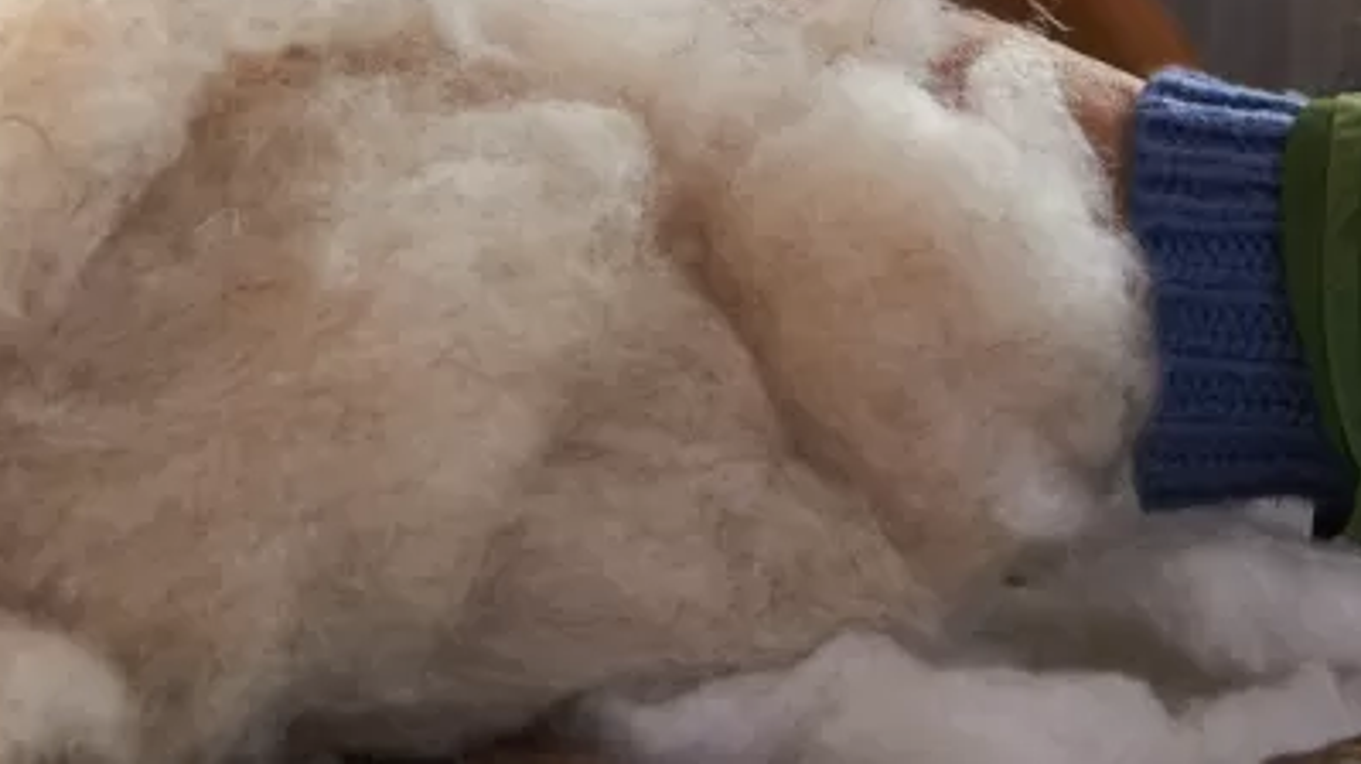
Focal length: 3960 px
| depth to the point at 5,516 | 85.1 centimetres |
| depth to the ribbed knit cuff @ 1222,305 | 91.6 centimetres |
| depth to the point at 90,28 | 86.3 centimetres |
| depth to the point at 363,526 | 84.9 centimetres |
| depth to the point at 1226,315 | 91.6 centimetres |
